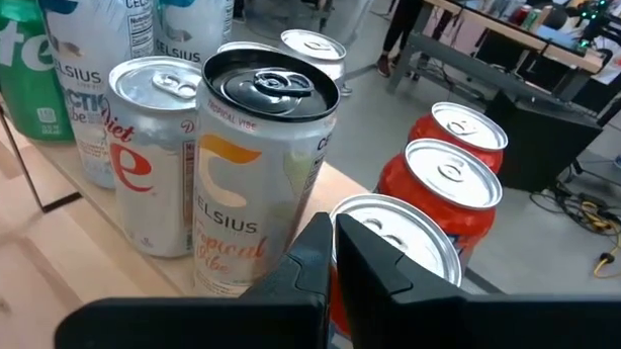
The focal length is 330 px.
hey which is further back, the black lid at pixel (239, 90) or the Diet Coke can at pixel (148, 156)
Answer in a sentence. Answer: The Diet Coke can is deeper.
The surface at (554, 73) and the surface at (468, 92): which of them is farther from the lens? Answer in a sentence. Answer: I'd go with the surface at (468, 92).
Now determine: the surface at (218, 74) or the surface at (421, 197), which is farther from the camera? Answer in a sentence. Answer: The surface at (421, 197) is deeper.
